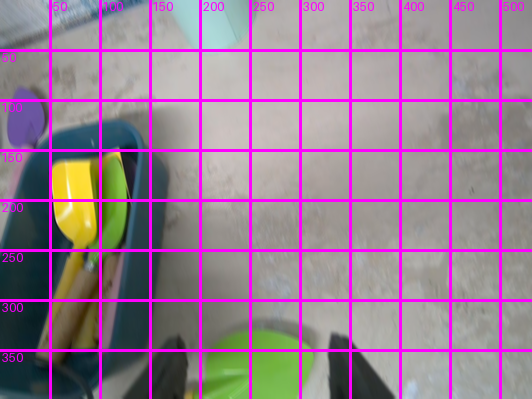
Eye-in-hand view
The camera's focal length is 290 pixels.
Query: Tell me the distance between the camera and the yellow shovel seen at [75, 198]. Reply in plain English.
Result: That's 311 mm.
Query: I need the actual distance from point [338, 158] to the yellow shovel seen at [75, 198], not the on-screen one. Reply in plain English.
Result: About 287 mm apart.
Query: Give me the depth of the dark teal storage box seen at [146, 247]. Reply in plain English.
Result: Roughly 285 mm from the viewpoint.
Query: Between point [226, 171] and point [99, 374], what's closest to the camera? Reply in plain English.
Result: The nearer one is point [99, 374].
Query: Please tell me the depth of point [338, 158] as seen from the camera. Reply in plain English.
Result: About 305 mm from the camera.
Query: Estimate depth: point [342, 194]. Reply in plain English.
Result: It's about 293 mm away.
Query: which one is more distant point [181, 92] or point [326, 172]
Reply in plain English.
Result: Point [181, 92] is further away.
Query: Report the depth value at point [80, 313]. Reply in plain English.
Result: Around 285 mm.
